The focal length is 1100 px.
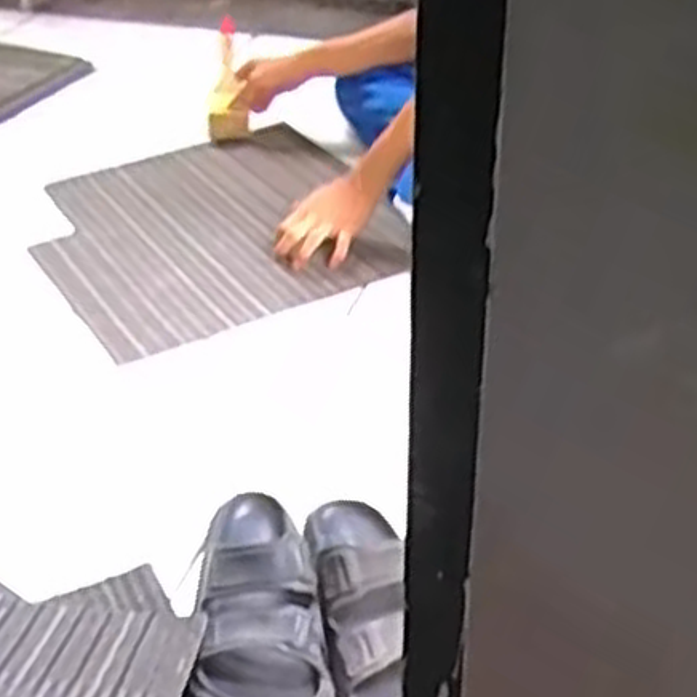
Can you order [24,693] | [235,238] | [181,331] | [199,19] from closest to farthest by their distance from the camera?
[24,693], [181,331], [235,238], [199,19]

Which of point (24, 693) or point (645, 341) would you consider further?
point (24, 693)

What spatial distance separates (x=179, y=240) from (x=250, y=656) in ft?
2.432

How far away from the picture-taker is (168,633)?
2.926 ft

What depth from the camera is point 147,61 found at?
79.59 inches

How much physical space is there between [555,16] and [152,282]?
1.147 metres

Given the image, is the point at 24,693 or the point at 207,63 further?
the point at 207,63

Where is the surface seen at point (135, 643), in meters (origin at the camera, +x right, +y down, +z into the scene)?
(-0.173, 0.239, 0.885)

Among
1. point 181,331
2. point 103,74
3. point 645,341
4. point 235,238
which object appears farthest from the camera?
point 103,74

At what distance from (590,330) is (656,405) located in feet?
0.101

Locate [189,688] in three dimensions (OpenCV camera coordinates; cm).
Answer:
(-12.3, 26.2, 84.3)

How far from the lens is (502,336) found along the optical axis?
333 mm

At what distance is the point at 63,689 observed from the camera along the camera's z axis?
84.9 cm

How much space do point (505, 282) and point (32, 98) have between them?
1.590m

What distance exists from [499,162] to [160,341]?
1.018 m

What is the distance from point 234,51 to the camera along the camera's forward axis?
1723mm

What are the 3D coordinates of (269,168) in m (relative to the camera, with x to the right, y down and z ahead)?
(-0.120, -0.272, 1.663)

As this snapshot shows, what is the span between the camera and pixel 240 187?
161.6 centimetres

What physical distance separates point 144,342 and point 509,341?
3.226ft

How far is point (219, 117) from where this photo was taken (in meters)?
1.693

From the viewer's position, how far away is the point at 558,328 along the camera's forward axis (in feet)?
1.074

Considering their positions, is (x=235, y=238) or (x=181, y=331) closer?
(x=181, y=331)

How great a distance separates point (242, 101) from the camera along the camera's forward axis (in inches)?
67.12
